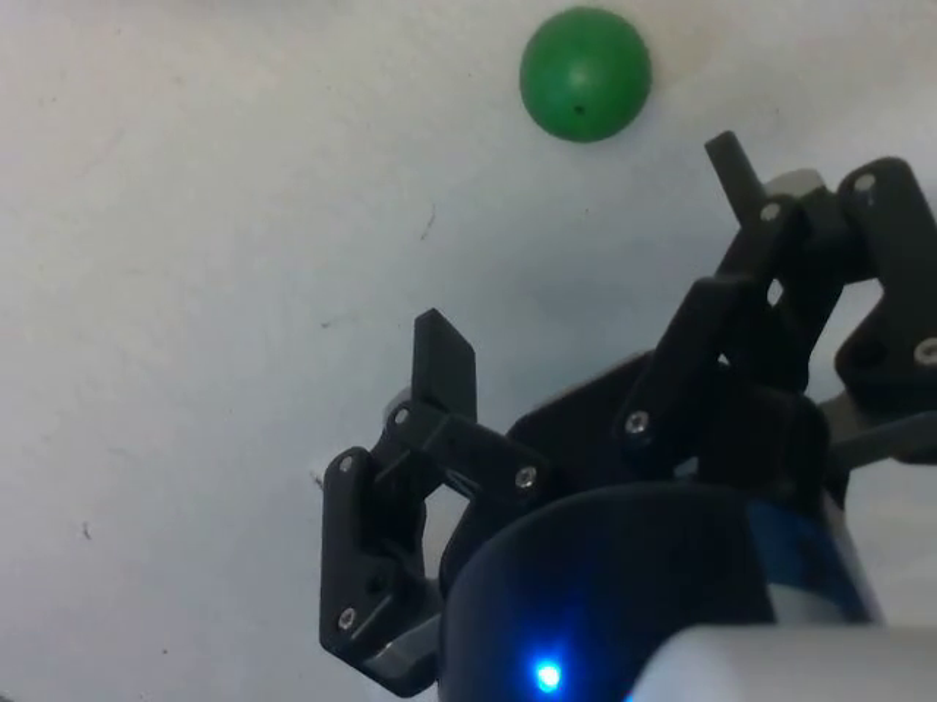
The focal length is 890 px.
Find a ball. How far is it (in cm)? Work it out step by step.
Position in the image: (584, 73)
Edges: (520, 74), (652, 74)
Size in the image = 652 − 520 = 132 px
Real size ≈ 4.4 cm
Distance = focal length × real size / size in the image = 890 × 4.4 / 132 = 29.7 cm
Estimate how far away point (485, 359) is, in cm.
42.0
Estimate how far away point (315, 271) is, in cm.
39.3
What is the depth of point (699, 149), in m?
0.343
